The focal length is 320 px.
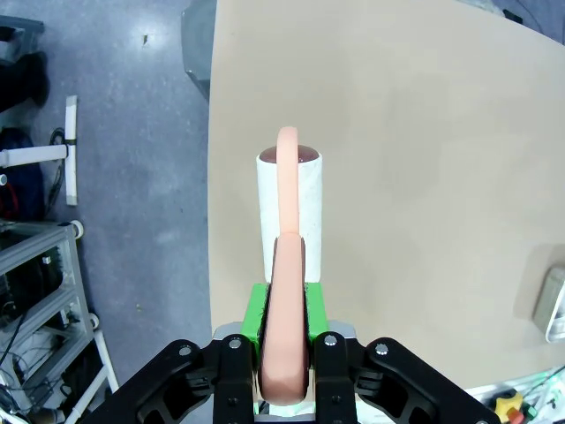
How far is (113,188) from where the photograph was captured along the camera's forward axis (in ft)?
4.23

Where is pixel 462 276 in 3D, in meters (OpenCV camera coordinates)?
(0.254, 0.084, 0.397)

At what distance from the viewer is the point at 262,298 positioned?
0.14 metres

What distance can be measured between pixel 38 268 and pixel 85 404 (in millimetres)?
716

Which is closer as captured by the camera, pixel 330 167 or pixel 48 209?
pixel 330 167

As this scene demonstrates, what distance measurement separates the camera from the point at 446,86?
343 mm

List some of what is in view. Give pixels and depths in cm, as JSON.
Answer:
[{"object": "pink lint roller", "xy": [290, 207], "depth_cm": 17.5}]

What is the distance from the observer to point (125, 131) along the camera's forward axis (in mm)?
1234

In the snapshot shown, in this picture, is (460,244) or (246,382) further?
(460,244)

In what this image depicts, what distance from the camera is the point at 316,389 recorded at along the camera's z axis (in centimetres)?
8.3

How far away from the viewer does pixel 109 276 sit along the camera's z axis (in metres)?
1.38

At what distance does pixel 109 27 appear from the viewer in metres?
1.12

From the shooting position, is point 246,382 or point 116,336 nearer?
point 246,382

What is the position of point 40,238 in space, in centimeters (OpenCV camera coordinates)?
(-98.7, 8.5, 104.9)

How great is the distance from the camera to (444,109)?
1.148 ft

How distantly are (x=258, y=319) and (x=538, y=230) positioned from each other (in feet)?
1.58

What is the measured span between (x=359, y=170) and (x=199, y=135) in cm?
100.2

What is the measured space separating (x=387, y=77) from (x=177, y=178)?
3.564 ft
